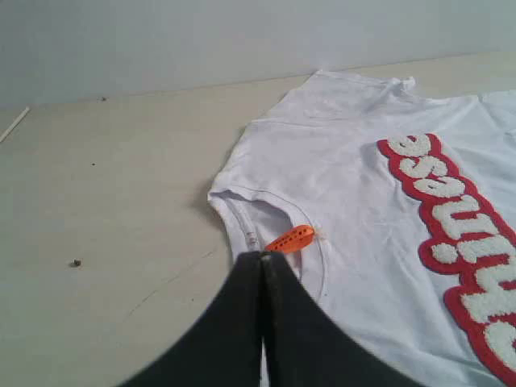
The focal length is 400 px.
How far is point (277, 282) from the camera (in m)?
0.10
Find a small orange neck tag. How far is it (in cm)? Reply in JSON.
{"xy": [298, 238], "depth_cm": 34.9}
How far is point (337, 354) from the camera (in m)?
0.07
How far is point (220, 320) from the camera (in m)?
0.08
